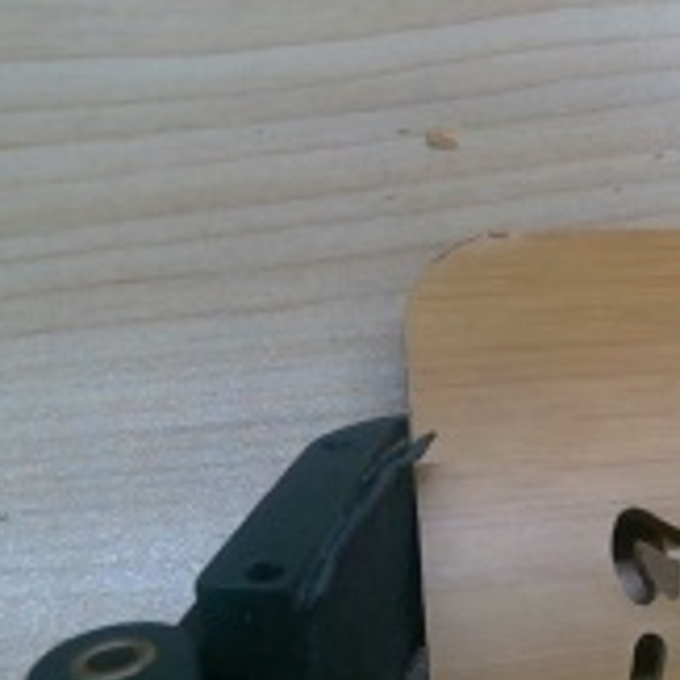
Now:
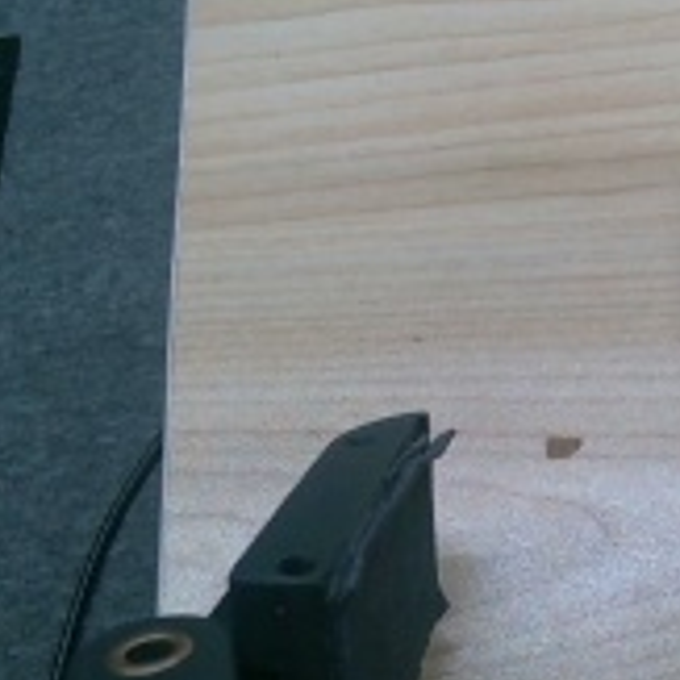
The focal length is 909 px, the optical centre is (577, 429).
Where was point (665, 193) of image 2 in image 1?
[338, 310]
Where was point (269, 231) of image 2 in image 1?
out of view
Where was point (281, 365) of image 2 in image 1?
out of view
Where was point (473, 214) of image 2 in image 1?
[90, 344]
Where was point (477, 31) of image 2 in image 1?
[123, 97]
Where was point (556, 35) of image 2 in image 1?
[223, 103]
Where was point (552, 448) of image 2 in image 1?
hidden
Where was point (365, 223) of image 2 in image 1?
out of view
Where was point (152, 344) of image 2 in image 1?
out of view
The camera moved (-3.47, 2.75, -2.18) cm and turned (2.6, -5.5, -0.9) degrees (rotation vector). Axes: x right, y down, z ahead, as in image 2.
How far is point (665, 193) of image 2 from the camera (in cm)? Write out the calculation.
In image 1: (338, 310)
Lens distortion: small
Without the rotation = (338, 310) rotated by (-2.6, 5.5, 0.9) degrees = (432, 351)
Disparity in x = 432 - 665 = -233 px
Pixels from centre = 432 - 577 = -145 px
Depth = (focal length * move right - pixels from centre * move ahead) / disparity = (909 * (-3.47) - (-145) * (-2.18)) / (-233) = (-3154.23 - 316.1) / (-233) = -3470.33 / (-233) = 14.9 cm
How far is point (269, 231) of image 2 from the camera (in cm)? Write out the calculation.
In image 1: out of view, so can't triangulate
Estimated depth: about 13.9 cm
